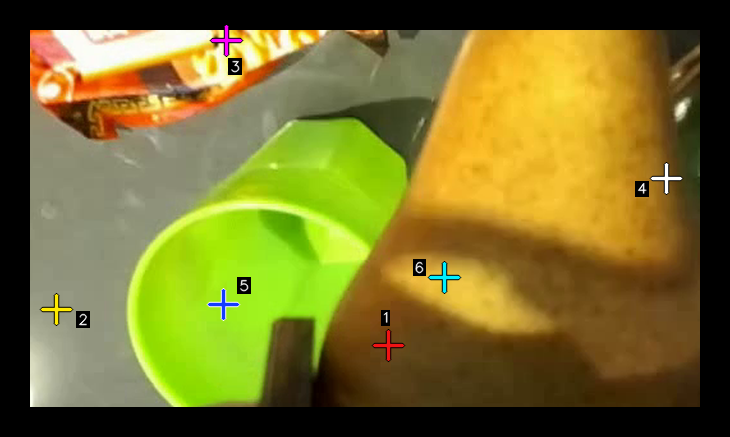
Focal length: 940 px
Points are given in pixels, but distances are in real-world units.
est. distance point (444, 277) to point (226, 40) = 214 millimeters
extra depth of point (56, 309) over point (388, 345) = 291 millimeters
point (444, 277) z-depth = 134 millimeters
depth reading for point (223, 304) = 338 millimeters
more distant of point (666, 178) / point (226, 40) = point (226, 40)
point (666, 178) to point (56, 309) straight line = 348 millimeters
